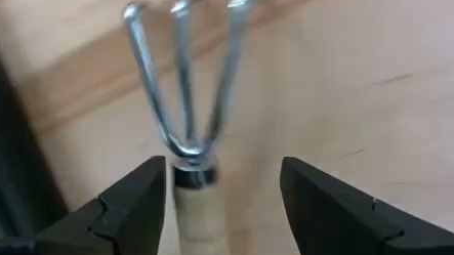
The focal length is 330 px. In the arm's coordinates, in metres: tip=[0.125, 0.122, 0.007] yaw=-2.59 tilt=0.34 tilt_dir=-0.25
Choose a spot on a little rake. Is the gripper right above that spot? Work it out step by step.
Little rake: pixel (190, 130)
Spot straight below the gripper: (236, 150)
Offset right in the picture ~ -0.019 m
Offset up in the picture ~ 0.008 m
Picture right, in the arm's axes = (cos(yaw), sin(yaw)) = (cos(-2.59), sin(-2.59)) = (-0.852, -0.524)
Picture up, in the arm's axes = (-sin(yaw), cos(yaw)) = (0.524, -0.852)
Move = offset right * picture right + offset up * picture up = -0.019 * (-0.852, -0.524) + 0.008 * (0.524, -0.852) = (0.020, 0.003) m
New position = tip + move = (0.125, 0.122) + (0.020, 0.003) = (0.145, 0.125) m
Distance to move = sqrt(0.020**2 + 0.003**2) = 0.02022 m
Lined up (within 0.02 m)? 0.02022 >= 0.02, so no
